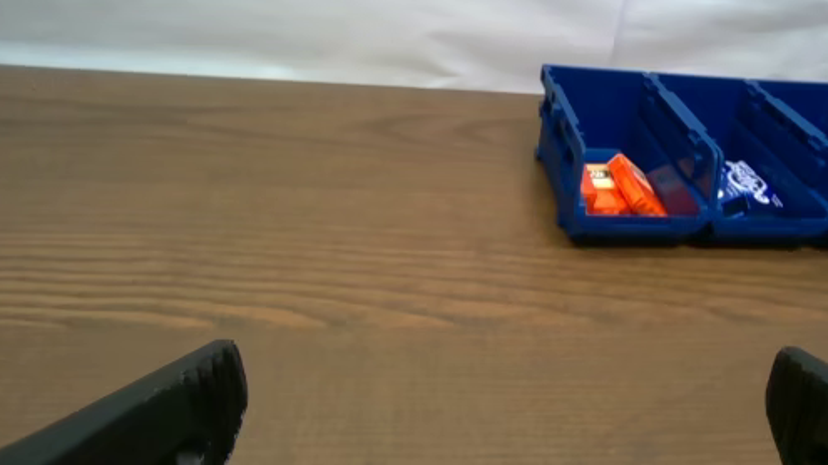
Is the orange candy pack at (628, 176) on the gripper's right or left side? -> Right for the orange candy pack at (628, 176).
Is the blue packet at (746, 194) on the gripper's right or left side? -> Right for the blue packet at (746, 194).
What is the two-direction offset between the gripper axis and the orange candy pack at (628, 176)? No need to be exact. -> Move 0.09 metres right and 0.12 metres down.
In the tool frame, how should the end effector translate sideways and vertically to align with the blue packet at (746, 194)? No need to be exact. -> Move the gripper 0.17 metres right and 0.12 metres down.
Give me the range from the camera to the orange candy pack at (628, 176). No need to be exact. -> I'd say 0.43 metres.
